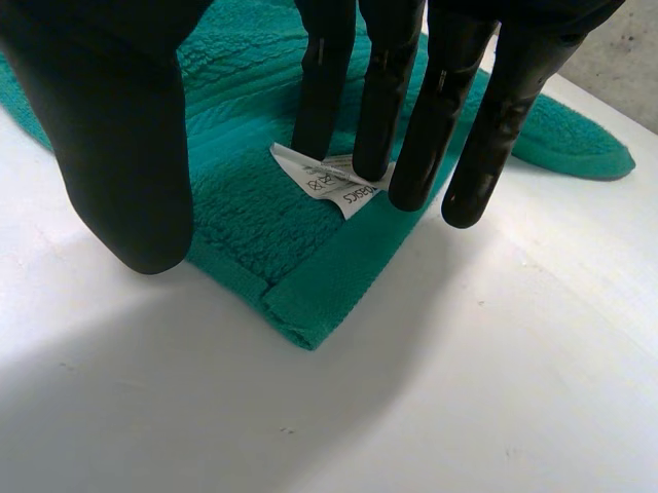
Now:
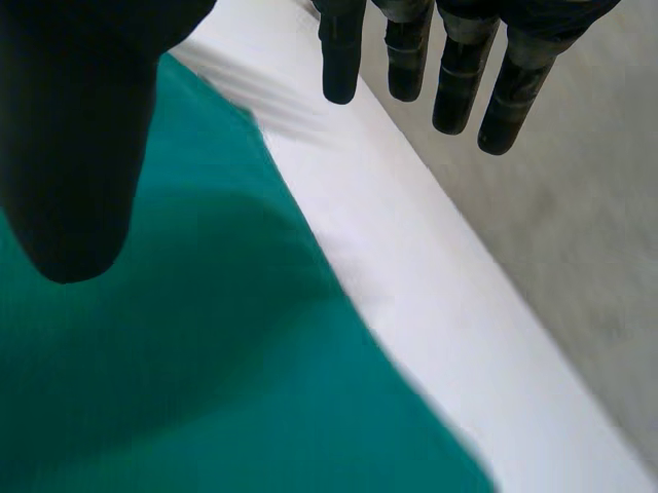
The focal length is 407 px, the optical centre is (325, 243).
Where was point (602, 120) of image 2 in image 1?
out of view
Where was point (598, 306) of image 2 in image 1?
[610, 29]
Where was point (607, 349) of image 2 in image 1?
[629, 66]
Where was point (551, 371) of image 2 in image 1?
[578, 101]
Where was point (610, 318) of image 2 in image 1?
[624, 35]
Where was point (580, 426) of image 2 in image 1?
[615, 131]
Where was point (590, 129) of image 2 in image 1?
out of view
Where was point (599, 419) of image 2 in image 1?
[637, 129]
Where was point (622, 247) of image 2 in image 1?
out of view
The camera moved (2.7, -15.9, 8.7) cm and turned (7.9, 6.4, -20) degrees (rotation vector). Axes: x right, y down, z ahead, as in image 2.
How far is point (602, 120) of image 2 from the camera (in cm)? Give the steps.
Same point in image 1: out of view, so can't triangulate
Estimated depth ≈ 53.1 cm
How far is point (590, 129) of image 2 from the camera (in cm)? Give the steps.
Same point in image 1: out of view, so can't triangulate
Estimated depth ≈ 54.0 cm
